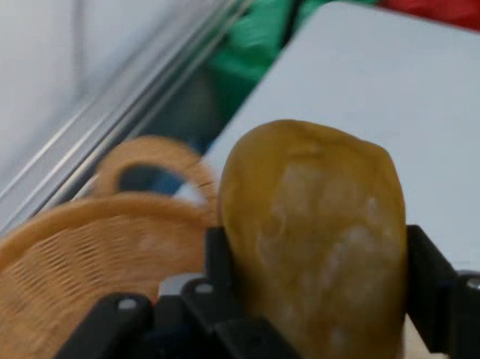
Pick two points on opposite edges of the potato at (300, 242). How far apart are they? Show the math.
Physical size ≈ 4.2 cm
Edges: (229, 242), (406, 242)
Size in pixels = 406 − 229 = 177 px
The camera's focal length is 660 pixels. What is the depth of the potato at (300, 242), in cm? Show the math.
Depth = focal length × physical size / size in pixels = 660 × 4.2 / 177 = 15.7 cm
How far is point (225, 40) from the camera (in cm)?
96.2
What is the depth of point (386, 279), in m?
0.154
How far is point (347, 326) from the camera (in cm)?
15.2
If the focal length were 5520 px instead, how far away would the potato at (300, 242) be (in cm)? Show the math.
Depth = focal length × physical size / size in pixels = 5520 × 4.2 / 177 = 131.0 cm
